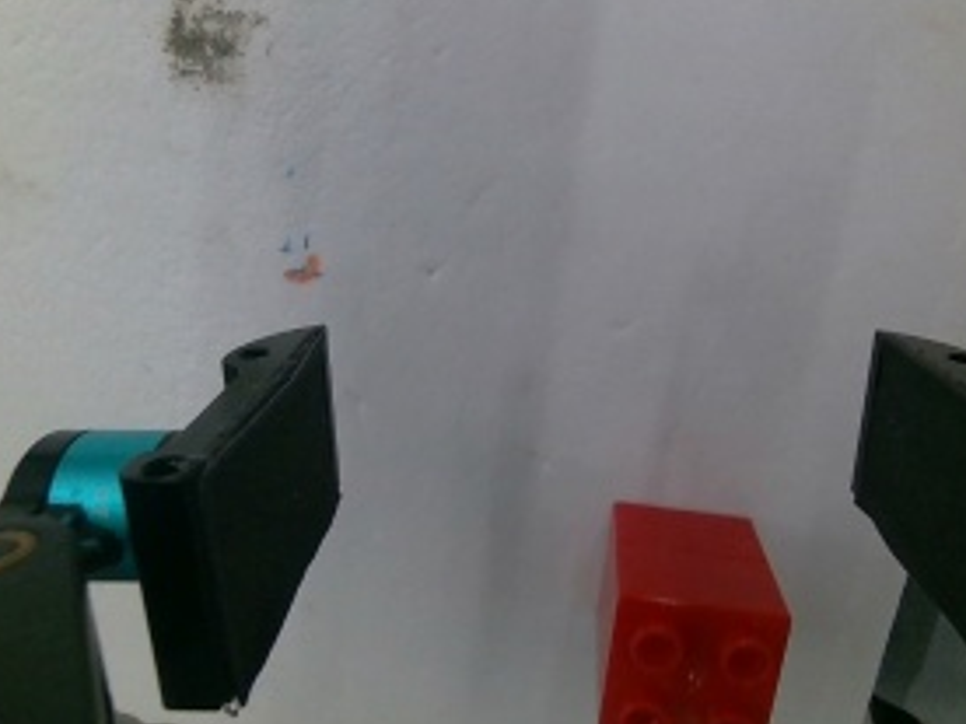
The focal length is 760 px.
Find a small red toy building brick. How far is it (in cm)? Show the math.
Pixel: (691, 645)
Edges: (611, 624), (790, 634)
Size in the image = sqrt((790 - 611)^2 + (634 - 624)^2) = 179 px
Physical size: about 3.2 cm
Depth = focal length * physical size / size in the image = 760 * 3.2 / 179 = 13.6 cm
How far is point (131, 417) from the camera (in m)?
0.177
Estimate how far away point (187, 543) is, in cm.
6.9
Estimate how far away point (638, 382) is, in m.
0.164
